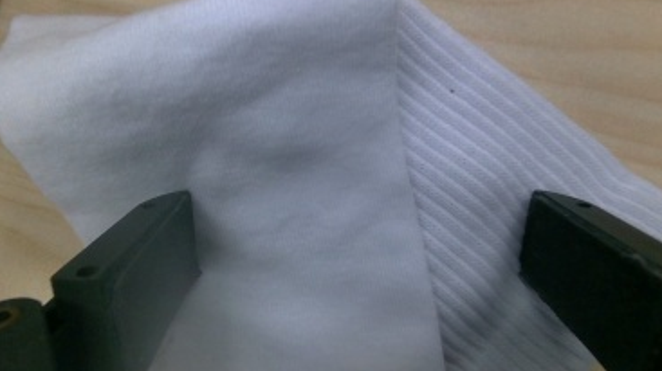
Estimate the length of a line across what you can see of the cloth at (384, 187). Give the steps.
Physical span: about 13.9 cm
Endpoints: (42, 187), (655, 187)
Span in pixels = 655 - 42 = 613 px
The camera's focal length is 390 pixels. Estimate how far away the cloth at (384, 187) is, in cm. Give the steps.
Depth = focal length * physical span / span in pixels = 390 * 13.9 / 613 = 8.8 cm
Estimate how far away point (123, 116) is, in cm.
7.1
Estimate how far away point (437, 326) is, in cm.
9.7
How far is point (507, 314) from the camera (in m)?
0.098
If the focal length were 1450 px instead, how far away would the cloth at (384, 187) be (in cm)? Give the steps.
Depth = focal length * physical span / span in pixels = 1450 * 13.9 / 613 = 32.9 cm
